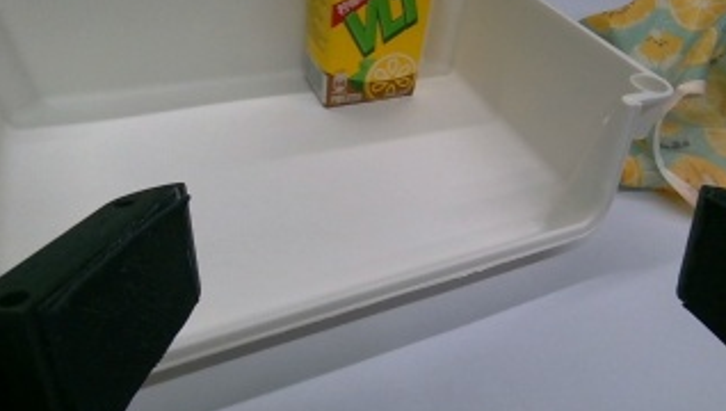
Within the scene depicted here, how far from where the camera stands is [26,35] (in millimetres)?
273

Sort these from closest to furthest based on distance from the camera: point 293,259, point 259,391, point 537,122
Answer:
point 259,391 → point 293,259 → point 537,122

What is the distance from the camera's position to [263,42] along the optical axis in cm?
32.1

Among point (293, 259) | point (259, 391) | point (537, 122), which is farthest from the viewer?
point (537, 122)

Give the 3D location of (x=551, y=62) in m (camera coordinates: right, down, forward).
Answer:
(0.106, -0.080, 0.268)

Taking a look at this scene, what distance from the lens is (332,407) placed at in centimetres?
18.2

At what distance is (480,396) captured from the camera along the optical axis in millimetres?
189

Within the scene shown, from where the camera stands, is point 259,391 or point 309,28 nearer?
point 259,391

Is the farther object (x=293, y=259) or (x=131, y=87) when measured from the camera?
(x=131, y=87)

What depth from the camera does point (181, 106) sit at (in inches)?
12.11

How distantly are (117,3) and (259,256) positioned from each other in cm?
16.7

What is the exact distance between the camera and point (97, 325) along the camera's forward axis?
0.068m

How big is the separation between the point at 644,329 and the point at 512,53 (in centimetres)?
17.3

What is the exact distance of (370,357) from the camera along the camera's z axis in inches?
7.79

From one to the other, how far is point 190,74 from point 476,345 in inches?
9.33

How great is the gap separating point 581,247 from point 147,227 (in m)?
0.226

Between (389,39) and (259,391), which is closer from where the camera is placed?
(259,391)

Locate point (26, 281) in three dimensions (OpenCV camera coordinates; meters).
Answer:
(-0.041, 0.009, 0.065)

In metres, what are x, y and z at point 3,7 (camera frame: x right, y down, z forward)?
(-0.179, -0.099, 0.262)

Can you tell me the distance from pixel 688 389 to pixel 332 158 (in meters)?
0.204

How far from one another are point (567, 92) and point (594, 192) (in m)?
0.067

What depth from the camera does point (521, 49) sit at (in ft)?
0.943

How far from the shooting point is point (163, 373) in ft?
0.616
